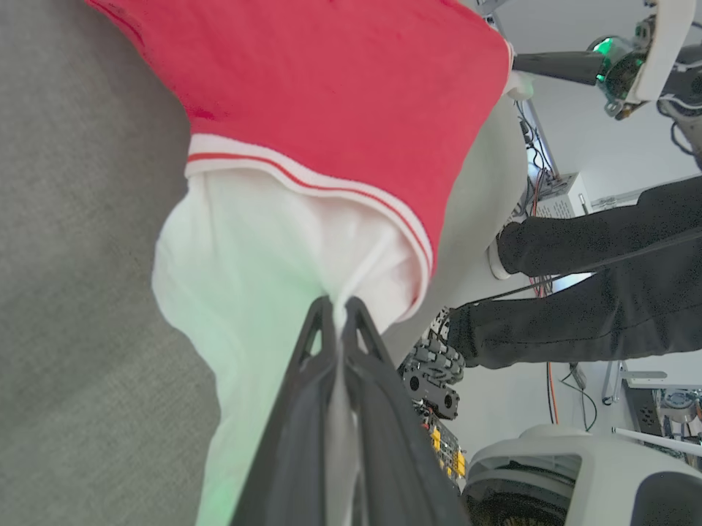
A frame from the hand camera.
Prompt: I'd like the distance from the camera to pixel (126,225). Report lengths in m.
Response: That's 0.184 m.

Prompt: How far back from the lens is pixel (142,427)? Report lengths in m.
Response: Roughly 0.182 m from the viewpoint.

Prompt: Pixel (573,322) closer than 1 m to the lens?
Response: Yes

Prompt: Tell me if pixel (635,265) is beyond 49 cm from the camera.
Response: Yes

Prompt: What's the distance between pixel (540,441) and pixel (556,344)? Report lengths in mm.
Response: Around 448 mm, point to point.

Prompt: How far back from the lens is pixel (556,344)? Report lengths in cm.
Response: The camera is 76.2 cm from pixel (556,344).

